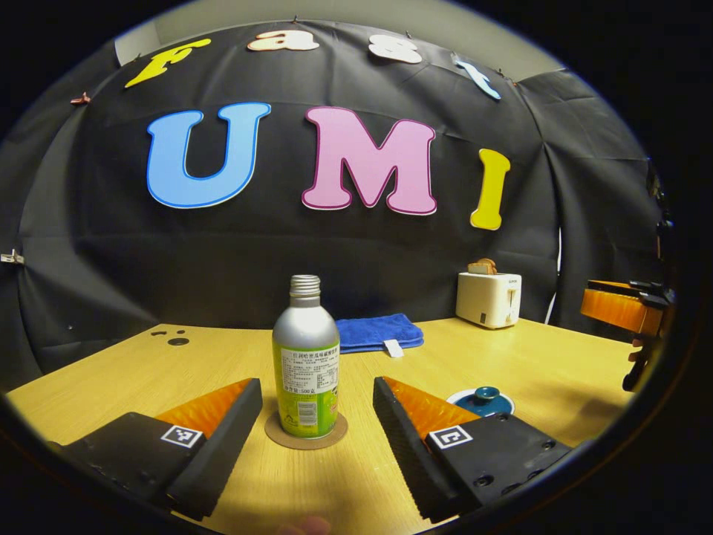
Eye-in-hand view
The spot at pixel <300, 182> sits 0.493 metres from the camera.
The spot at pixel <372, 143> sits 0.519 metres from the camera.
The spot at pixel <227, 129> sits 0.411 metres from the camera.
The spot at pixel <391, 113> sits 0.521 metres from the camera.
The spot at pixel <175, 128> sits 0.362 metres from the camera.
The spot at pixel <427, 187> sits 0.584 metres from the camera.
